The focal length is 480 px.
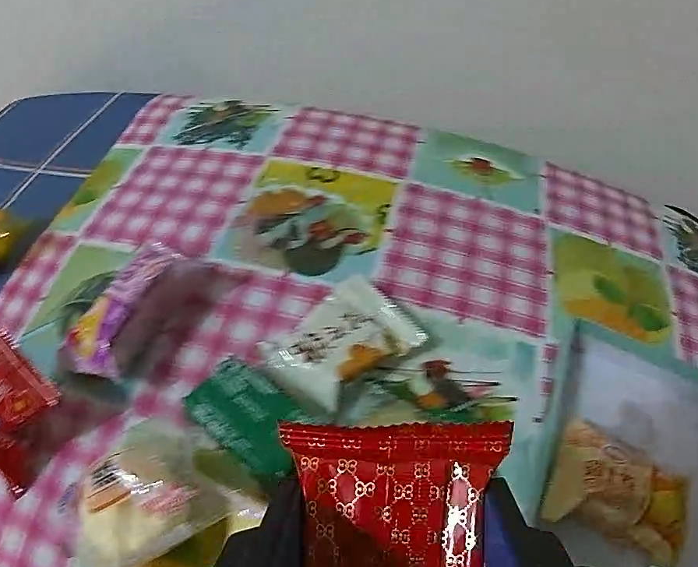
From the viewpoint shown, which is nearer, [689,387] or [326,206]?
[689,387]

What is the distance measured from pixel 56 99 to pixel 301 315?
0.504 meters

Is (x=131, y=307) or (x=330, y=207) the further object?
(x=330, y=207)

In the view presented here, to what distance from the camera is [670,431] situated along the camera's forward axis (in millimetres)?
268

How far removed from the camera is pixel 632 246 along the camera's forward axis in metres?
0.378

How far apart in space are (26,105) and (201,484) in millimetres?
612

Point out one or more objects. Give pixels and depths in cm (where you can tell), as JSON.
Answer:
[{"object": "orange packet", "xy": [617, 496], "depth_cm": 20.3}, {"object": "counter", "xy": [469, 247], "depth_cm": 35.8}, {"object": "small red packet", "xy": [9, 418], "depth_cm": 21.2}, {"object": "white packet", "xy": [344, 344], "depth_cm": 28.0}, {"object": "green packet", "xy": [235, 418], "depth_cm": 24.0}, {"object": "clear-wrapped bun", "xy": [149, 512]}]

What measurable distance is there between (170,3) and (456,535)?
0.548 metres

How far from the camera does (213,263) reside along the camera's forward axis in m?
0.338

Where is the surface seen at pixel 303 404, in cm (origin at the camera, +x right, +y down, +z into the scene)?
(-2.6, 6.6, 25.9)

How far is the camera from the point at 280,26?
430 millimetres

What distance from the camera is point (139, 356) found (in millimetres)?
289

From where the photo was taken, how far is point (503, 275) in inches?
13.48

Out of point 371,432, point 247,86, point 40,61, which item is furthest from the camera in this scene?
point 40,61

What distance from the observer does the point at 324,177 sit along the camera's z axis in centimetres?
39.7

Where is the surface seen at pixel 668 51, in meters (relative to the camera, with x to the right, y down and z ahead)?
(0.282, -0.233, 0.333)

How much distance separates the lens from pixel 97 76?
0.513 metres

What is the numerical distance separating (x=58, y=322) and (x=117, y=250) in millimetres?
73
